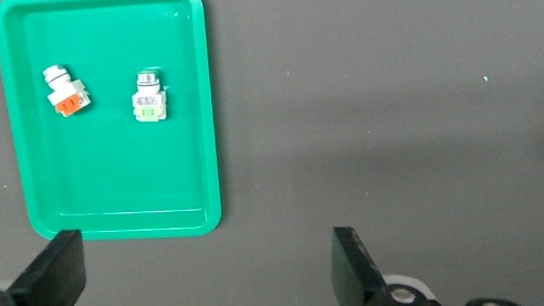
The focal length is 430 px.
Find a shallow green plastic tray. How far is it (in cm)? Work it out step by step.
Location: (106, 173)
Opposite edges: (11, 123), (211, 105)
Apparent size = sqrt((211 - 11)^2 + (123 - 105)^2) = 201 px
Physical size: about 26.4 cm
Distance from the camera = focal length * physical size / apparent size = 430 * 26.4 / 201 = 56.5 cm
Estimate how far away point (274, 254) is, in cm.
60.3
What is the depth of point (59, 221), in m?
0.60
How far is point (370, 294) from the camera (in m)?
0.11
